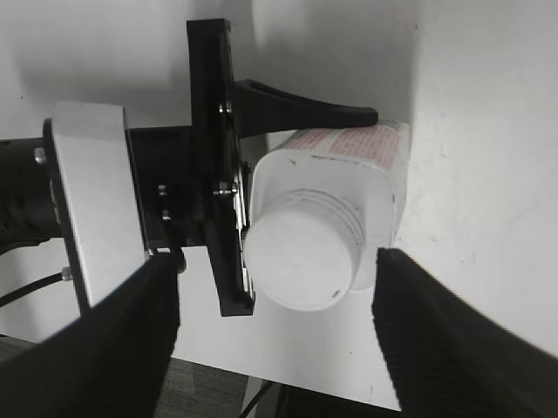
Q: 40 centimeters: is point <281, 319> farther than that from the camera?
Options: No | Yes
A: No
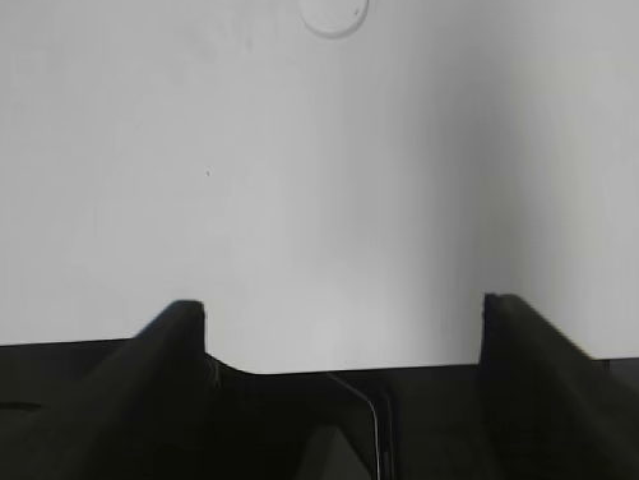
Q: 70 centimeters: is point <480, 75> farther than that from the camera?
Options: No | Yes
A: No
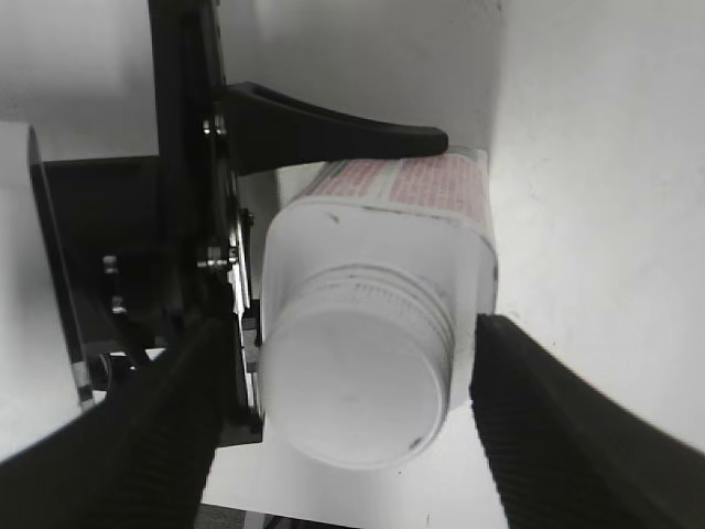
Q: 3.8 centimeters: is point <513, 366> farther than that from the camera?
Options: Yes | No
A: Yes
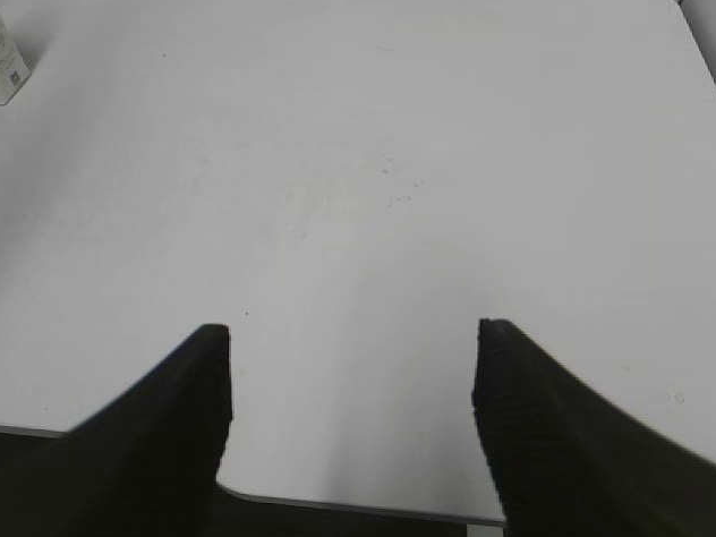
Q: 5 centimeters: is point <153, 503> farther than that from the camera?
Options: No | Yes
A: Yes
